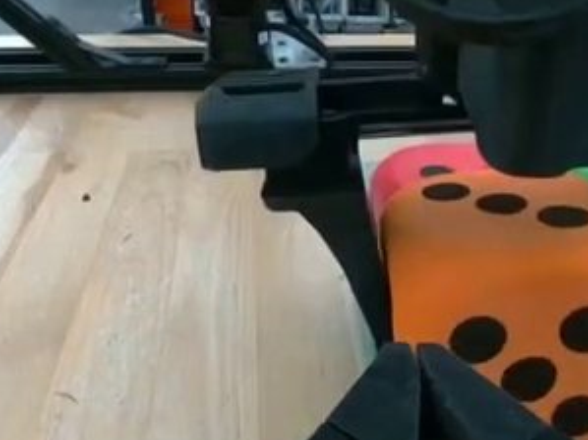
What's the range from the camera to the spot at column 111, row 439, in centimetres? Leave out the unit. 26.8
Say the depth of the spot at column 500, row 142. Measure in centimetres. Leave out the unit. 13.9
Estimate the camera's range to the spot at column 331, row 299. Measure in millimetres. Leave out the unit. 344
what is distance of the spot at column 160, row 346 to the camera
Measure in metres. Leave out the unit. 0.316
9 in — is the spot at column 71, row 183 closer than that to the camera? nope
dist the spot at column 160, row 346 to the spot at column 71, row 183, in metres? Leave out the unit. 0.182
